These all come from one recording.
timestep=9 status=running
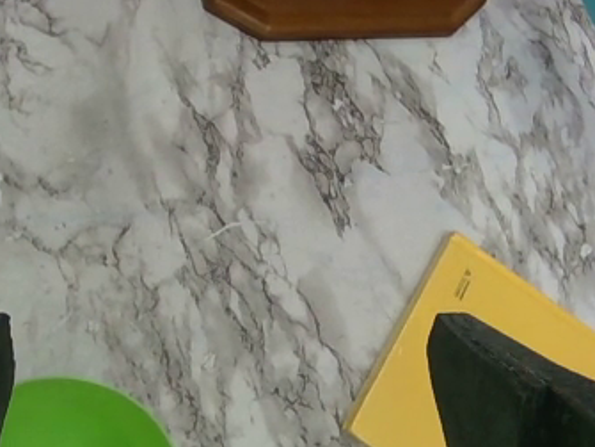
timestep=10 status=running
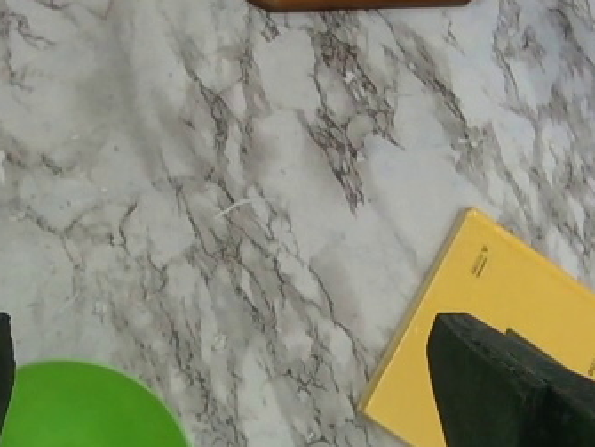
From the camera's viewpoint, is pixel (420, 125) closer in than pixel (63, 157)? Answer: No
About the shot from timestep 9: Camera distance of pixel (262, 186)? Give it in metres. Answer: 0.440 m
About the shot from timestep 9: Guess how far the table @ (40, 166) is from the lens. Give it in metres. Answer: 0.399 m
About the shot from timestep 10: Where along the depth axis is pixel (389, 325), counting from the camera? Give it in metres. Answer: 0.422 m
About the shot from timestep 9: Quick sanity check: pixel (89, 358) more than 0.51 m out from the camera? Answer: No
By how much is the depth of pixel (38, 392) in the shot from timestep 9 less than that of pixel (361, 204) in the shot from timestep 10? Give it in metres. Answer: 0.218 m
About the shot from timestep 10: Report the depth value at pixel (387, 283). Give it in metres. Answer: 0.429 m
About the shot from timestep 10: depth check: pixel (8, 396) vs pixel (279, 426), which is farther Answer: Pixel (279, 426)
